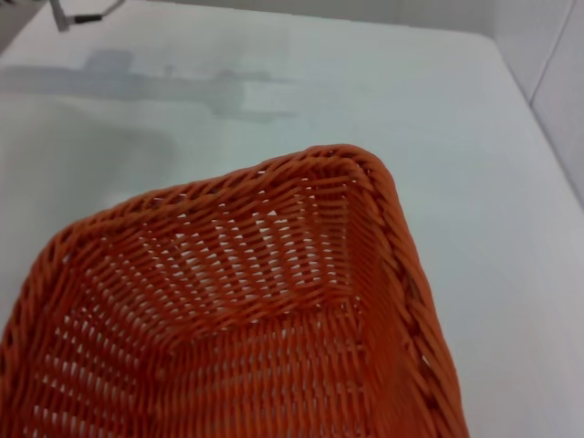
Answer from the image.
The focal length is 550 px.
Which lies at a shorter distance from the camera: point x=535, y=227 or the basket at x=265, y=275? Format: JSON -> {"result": "basket at x=265, y=275"}
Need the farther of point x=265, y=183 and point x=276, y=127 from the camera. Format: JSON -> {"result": "point x=276, y=127"}
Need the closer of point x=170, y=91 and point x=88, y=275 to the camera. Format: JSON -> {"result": "point x=88, y=275"}
